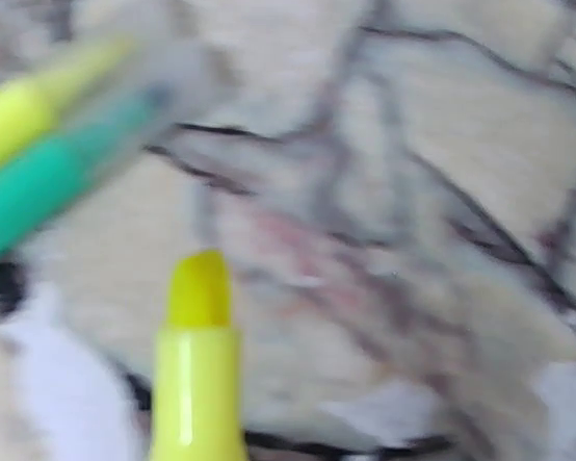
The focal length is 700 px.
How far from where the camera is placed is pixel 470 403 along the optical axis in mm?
141

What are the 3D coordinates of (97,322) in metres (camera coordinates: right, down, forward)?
(-0.040, 0.019, 0.142)

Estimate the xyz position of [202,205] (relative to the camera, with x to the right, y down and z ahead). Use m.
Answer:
(-0.018, -0.005, 0.150)

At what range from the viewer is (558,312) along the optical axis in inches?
5.82

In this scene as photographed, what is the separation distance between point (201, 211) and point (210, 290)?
8.1 cm

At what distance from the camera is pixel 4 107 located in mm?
141

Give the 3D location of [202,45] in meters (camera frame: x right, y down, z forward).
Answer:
(-0.020, -0.044, 0.162)

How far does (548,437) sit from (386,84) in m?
0.087

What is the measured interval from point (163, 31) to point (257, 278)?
0.064 meters

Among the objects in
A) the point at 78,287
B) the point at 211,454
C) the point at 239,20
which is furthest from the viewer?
the point at 239,20

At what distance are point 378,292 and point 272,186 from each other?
0.105ft

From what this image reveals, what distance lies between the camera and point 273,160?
0.506 ft

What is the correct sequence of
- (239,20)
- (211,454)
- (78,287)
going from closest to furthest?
(211,454), (78,287), (239,20)

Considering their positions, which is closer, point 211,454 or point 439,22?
point 211,454

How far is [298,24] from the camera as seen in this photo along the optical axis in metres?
0.165

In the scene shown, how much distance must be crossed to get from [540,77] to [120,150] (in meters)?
0.104

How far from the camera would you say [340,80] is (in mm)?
161

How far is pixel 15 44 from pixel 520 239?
129mm

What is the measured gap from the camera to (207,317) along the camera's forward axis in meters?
0.068

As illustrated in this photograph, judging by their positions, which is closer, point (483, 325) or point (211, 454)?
point (211, 454)

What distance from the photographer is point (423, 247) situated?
0.493 feet

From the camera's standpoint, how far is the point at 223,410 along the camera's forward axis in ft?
0.213
